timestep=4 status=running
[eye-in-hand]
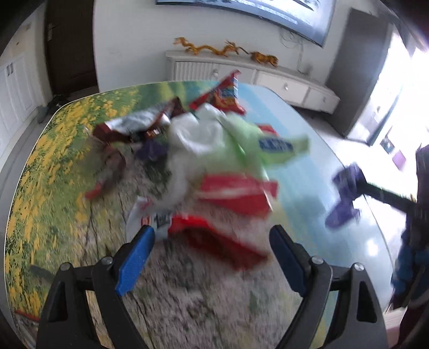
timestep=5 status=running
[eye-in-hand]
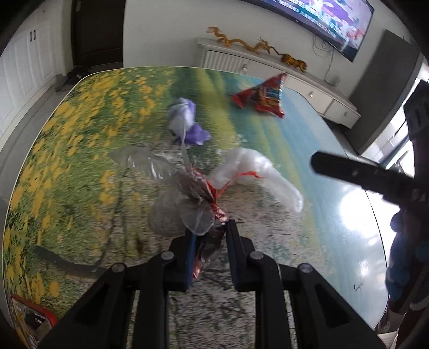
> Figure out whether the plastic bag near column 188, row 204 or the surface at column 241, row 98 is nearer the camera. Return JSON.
{"result": "plastic bag near column 188, row 204"}
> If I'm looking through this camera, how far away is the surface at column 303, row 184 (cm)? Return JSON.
{"result_cm": 18.5}
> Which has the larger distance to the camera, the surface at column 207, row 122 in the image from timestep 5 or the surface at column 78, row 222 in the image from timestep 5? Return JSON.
{"result": "surface at column 207, row 122 in the image from timestep 5"}
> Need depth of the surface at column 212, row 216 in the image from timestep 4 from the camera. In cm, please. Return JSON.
{"result_cm": 15.2}
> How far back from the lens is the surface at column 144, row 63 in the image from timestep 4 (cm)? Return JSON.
{"result_cm": 96.0}
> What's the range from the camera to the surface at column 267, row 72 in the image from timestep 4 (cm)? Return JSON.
{"result_cm": 99.8}
